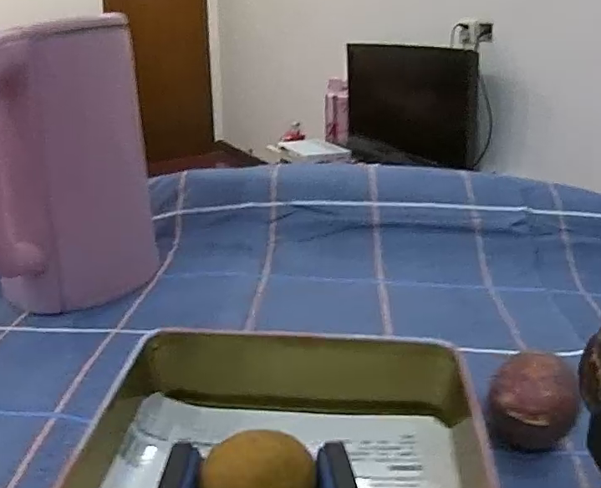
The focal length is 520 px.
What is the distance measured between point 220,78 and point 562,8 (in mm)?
3470

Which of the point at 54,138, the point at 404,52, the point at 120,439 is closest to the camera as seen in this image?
the point at 120,439

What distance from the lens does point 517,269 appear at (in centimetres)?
40.8

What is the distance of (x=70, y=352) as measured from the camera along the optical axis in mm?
300

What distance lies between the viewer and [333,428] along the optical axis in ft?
0.779

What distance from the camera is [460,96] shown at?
1624 millimetres

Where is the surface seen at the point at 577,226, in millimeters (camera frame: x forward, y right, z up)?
(430, 258, 25)

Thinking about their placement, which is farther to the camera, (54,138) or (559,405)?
(54,138)

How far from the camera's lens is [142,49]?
394.8cm

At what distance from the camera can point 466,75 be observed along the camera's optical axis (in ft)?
5.180

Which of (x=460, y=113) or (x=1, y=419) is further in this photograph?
(x=460, y=113)

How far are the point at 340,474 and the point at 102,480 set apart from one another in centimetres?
13.1

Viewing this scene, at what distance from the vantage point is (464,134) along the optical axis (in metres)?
1.654

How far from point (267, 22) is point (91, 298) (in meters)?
3.303

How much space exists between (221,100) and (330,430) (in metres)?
4.458

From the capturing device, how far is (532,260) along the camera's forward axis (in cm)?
41.6

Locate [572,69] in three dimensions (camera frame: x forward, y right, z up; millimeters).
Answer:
(1326, 814, 552)

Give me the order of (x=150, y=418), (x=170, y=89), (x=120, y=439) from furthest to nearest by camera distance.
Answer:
(x=170, y=89) → (x=150, y=418) → (x=120, y=439)

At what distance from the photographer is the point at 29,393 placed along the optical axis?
0.257 m

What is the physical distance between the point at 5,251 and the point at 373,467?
0.827 ft

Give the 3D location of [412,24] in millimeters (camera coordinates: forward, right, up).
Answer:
(1975, 474, 929)

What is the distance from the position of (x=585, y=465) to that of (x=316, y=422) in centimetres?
14.2

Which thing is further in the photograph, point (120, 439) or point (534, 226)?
point (534, 226)
